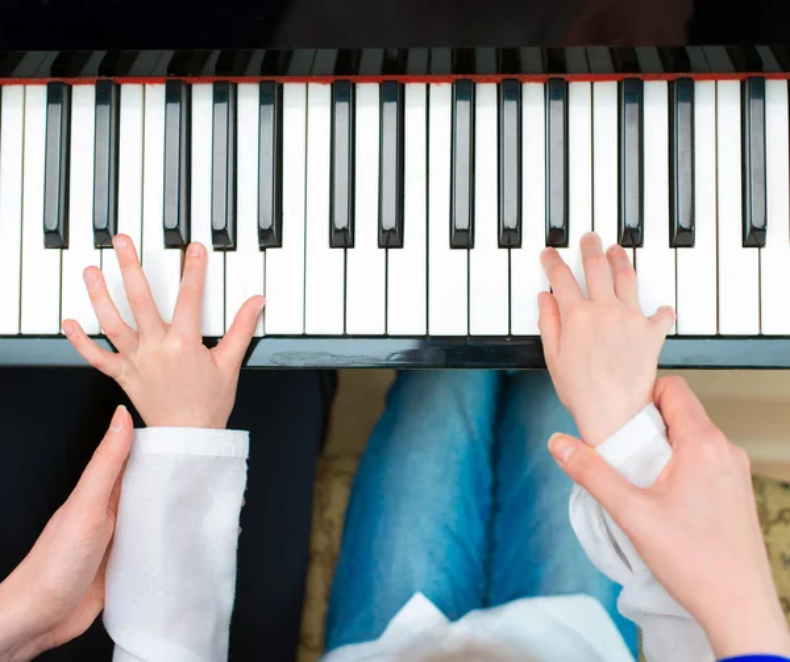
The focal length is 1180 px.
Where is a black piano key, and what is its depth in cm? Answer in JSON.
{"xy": [753, 161], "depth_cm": 67.4}
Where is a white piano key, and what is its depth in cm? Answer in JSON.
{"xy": [732, 223], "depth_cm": 67.7}
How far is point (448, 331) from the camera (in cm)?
68.1
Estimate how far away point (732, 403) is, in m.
0.88
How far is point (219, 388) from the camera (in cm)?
69.1
